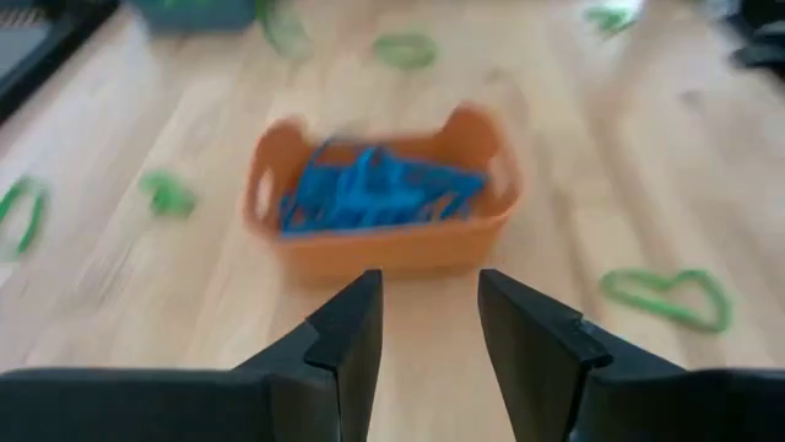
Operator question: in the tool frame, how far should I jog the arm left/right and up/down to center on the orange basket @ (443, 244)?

1.6cm to the right; 2.9cm down

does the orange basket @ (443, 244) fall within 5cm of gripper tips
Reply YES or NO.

NO

